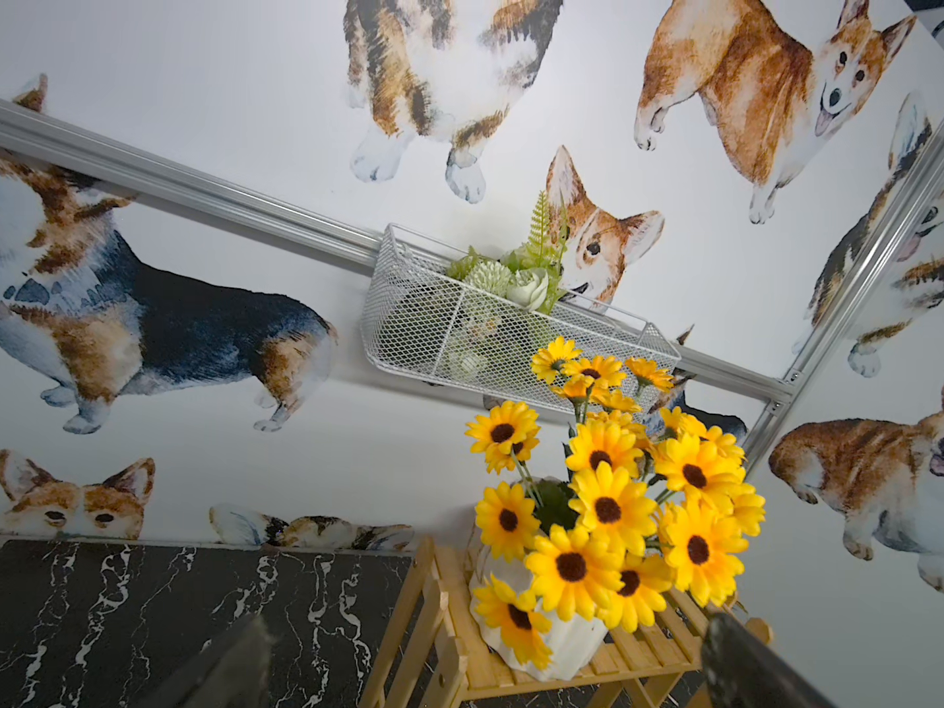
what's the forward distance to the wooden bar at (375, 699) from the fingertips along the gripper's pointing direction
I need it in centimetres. 14.7
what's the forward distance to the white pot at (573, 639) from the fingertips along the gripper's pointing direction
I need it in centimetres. 10.2
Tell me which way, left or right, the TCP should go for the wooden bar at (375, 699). left
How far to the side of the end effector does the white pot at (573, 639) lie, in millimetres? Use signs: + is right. +49
